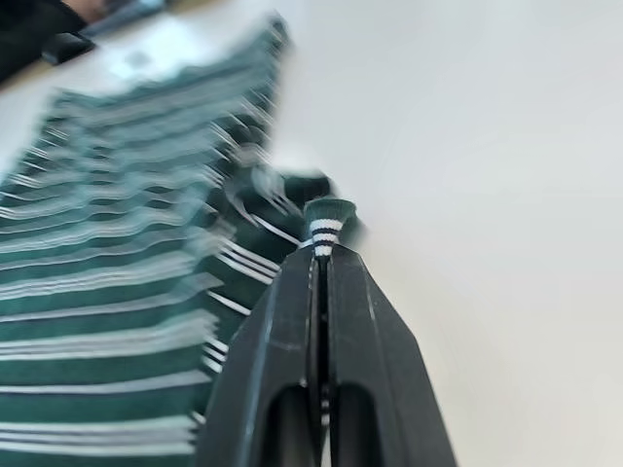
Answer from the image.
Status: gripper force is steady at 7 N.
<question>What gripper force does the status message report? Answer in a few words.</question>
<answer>7 N</answer>
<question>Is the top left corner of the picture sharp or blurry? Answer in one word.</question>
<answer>Blurry</answer>
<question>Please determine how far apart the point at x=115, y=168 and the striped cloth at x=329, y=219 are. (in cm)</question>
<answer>about 22.3 cm</answer>
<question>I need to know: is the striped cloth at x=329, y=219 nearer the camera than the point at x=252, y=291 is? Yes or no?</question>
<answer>yes</answer>
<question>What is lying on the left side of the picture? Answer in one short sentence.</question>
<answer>It is a dark green fabric item with white stripes.</answer>
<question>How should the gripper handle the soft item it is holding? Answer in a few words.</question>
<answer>Pinch firmly and lift slowly</answer>
